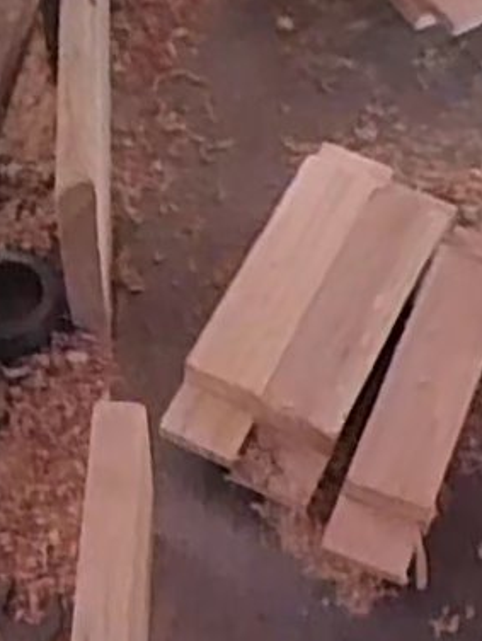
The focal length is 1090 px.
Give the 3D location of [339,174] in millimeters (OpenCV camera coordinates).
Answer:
(47, -69, 559)

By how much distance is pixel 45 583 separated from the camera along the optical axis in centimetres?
47.6

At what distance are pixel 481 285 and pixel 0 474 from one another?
238 mm

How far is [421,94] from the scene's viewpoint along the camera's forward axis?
2.140 ft

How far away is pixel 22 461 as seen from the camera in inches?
19.90

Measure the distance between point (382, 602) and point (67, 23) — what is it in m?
0.294

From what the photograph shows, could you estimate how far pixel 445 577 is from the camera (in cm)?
49.8

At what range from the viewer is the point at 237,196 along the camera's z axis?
0.614 m

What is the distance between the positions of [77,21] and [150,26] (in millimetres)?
165

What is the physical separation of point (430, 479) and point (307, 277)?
0.368 ft

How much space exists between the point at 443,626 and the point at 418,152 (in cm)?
26.6

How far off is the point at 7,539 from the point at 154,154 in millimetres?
239

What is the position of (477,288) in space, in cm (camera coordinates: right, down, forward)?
(10.8, -1.3, 52.7)

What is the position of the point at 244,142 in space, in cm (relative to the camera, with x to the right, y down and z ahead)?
(0.1, -9.6, 62.9)

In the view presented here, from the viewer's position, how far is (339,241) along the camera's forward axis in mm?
533

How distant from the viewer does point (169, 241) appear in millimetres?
591

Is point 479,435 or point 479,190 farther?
point 479,190

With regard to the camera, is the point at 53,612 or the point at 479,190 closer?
the point at 53,612

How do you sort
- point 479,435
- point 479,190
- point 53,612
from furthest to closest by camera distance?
1. point 479,190
2. point 479,435
3. point 53,612

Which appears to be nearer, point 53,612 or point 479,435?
point 53,612

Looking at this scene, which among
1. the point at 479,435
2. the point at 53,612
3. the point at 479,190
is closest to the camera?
the point at 53,612

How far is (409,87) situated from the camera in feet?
2.142

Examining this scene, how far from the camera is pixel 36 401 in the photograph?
0.521 metres
